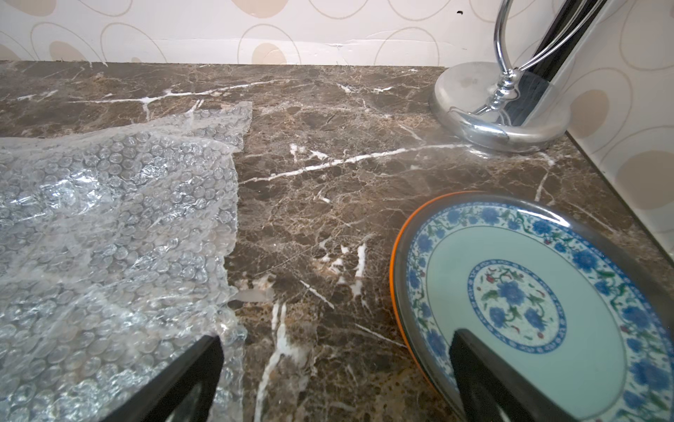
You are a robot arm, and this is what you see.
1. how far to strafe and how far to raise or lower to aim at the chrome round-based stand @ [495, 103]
17.2 cm right / 6.9 cm up
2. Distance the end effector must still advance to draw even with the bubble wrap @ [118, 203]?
approx. 12.6 cm
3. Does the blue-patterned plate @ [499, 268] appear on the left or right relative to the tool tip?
right
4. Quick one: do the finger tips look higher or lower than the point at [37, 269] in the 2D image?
lower
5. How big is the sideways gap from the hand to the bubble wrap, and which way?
19.6 cm left
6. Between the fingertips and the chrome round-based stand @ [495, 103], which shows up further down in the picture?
the fingertips
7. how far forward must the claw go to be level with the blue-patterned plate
approx. 6.4 cm
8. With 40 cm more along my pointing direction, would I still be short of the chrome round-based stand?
no
